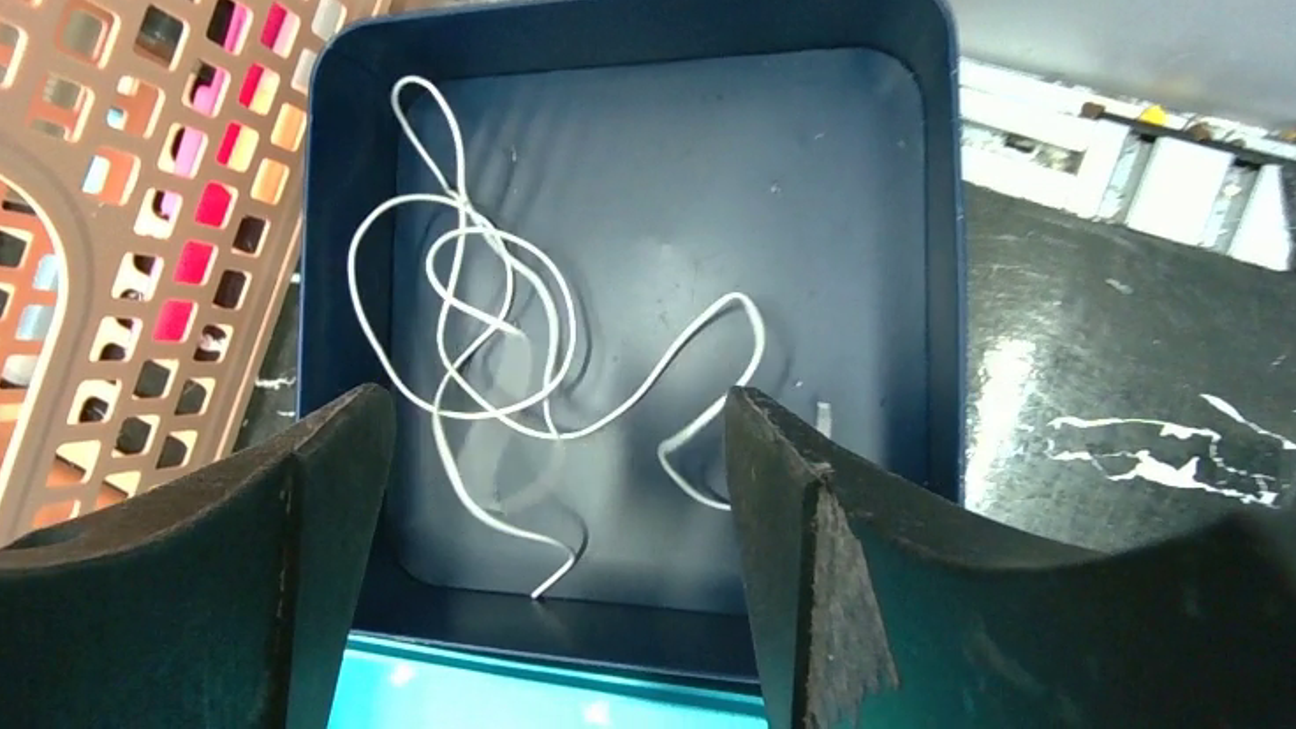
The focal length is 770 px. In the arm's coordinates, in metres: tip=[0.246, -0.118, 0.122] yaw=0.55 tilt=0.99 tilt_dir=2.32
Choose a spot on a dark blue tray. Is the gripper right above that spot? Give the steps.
Dark blue tray: pixel (805, 148)
Going straight down, the gripper lands at: (659, 394)
Gap right in the picture ≈ 0.049 m
Gap up in the picture ≈ 0.079 m
Picture right, in the arm's axes = (cos(yaw), sin(yaw)) = (cos(0.55), sin(0.55)) = (0.853, 0.523)
Picture up, in the arm's axes = (-sin(yaw), cos(yaw)) = (-0.523, 0.853)
Move = gap right × picture right + gap up × picture up = 0.049 × (0.853, 0.523) + 0.079 × (-0.523, 0.853) = (0.000, 0.093) m
New position = tip + move = (0.246, -0.118) + (0.000, 0.093) = (0.246, -0.025) m
Distance to move = √(0.000² + 0.093²) = 0.093 m
Lined up (within 0.02 m)? 0.093 ≥ 0.02, so no
